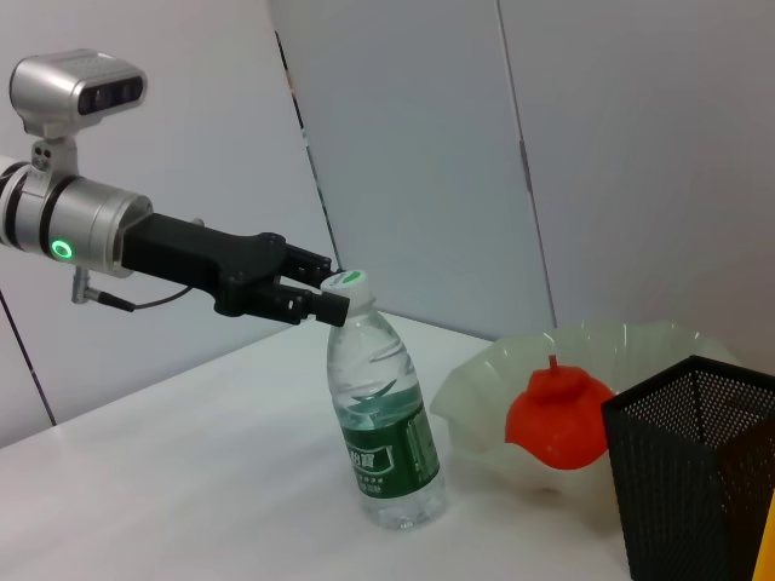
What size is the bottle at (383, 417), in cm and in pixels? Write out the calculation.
Actual size ≈ 18.1 cm
Edge pixels: (342, 274), (414, 525)
Size in pixels = √((414 − 342)² + (525 − 274)²) = 261 px
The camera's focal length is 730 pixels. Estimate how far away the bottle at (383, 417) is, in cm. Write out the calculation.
Depth = focal length × actual size / size in pixels = 730 × 18.1 / 261 = 50.6 cm
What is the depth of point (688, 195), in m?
0.53
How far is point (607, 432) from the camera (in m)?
0.38
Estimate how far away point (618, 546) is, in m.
0.44
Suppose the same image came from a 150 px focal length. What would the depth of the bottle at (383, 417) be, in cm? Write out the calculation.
Depth = focal length × actual size / size in pixels = 150 × 18.1 / 261 = 10.4 cm
